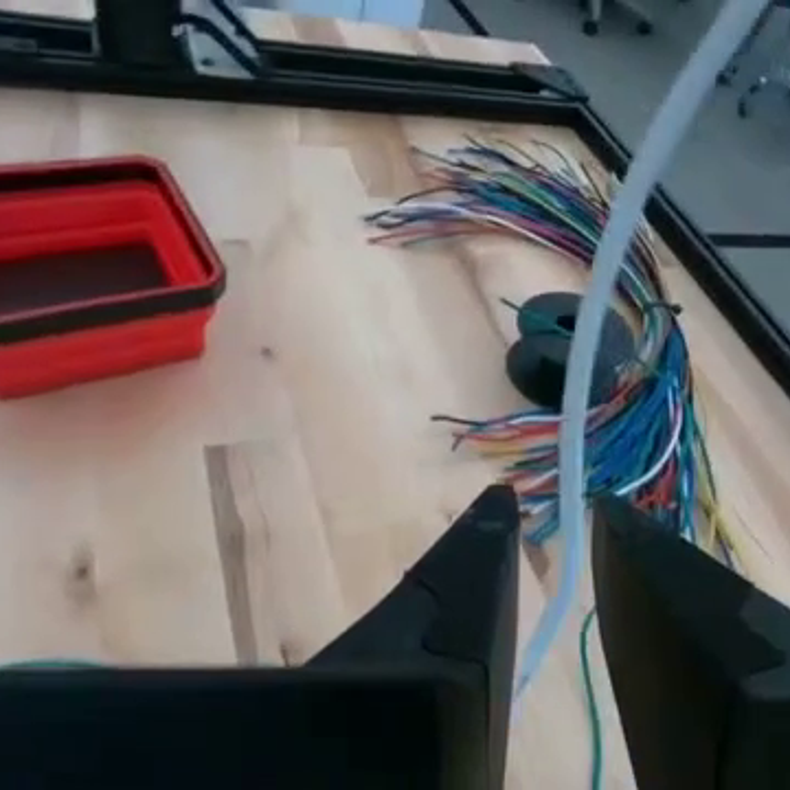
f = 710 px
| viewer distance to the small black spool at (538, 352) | 388 mm |
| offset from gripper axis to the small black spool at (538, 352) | right by 15 mm, down by 57 mm |
